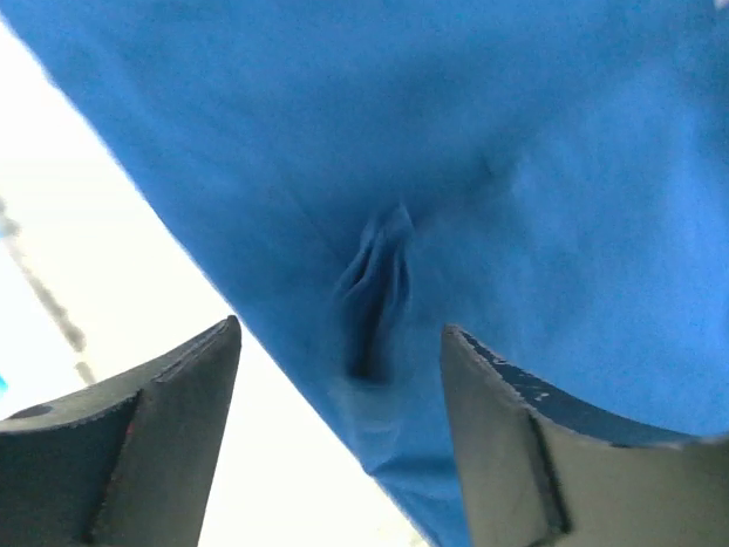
camera range to the point at (423, 75):
189mm
the point at (68, 277) depth:
188mm
Euclidean distance the point at (633, 135) to the point at (697, 349):
123mm
the point at (697, 349) distance from viewpoint:
244mm
the point at (633, 135) depth estimate:
209mm
measured depth of the point at (258, 186):
188mm
the point at (392, 32) camera distance:
183mm
real distance the point at (423, 75) to the point at (422, 73):
1mm
